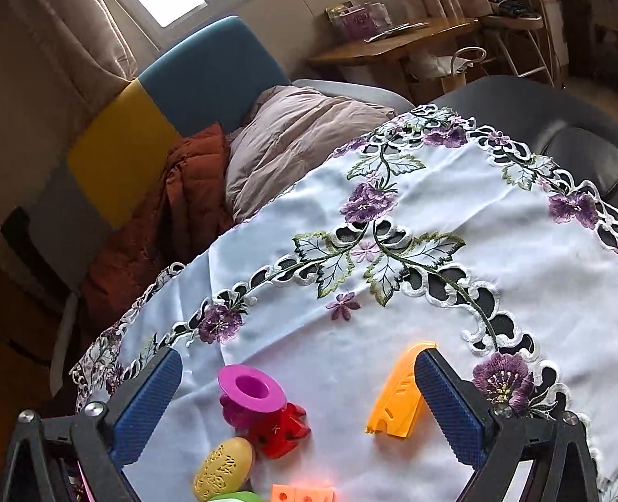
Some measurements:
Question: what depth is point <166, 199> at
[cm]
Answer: 57.6 cm

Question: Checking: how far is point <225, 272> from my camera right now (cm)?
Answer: 34.2 cm

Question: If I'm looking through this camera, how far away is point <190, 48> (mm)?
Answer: 646 mm

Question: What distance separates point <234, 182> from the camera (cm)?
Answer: 56.1 cm

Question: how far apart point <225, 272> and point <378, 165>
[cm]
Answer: 23.7 cm

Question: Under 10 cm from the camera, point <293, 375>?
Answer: No

